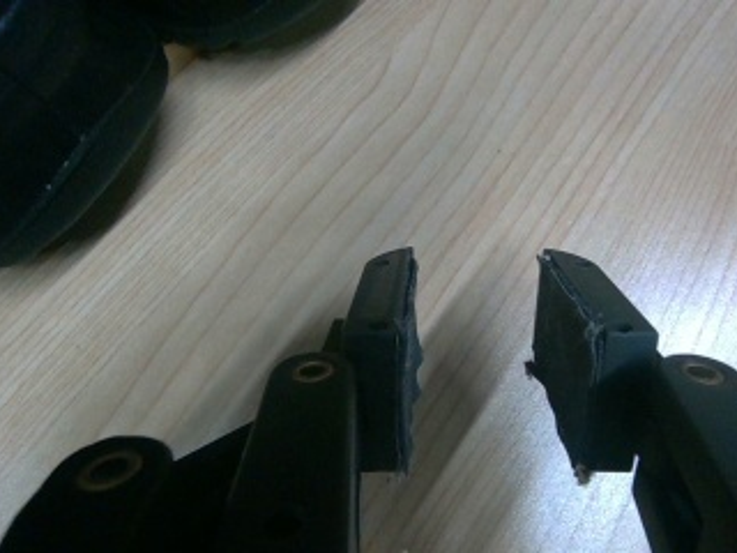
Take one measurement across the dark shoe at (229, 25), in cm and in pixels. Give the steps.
True size: about 5.3 cm
Edge pixels: (150, 25), (332, 25)
Size in the image = 332 - 150 = 182 px
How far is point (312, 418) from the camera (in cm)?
6.2
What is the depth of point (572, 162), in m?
0.148
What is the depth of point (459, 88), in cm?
15.5
